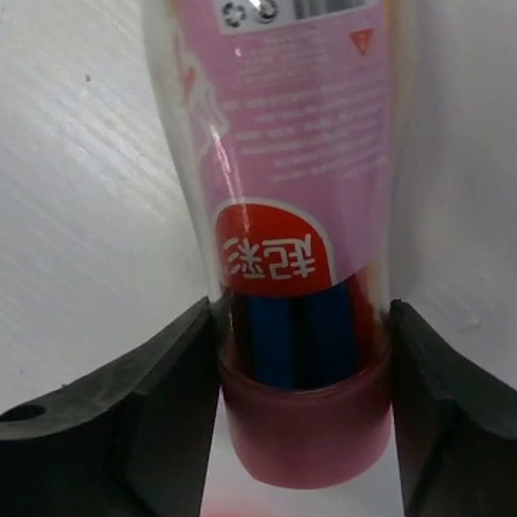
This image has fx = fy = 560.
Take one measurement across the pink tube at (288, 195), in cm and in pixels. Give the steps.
True span ≈ 4.1 cm
Endpoints: (186, 195), (390, 195)
Span in the image = 390 - 186 = 204 px
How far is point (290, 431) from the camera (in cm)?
12.1
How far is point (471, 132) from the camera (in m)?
0.134
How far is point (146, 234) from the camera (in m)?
0.149
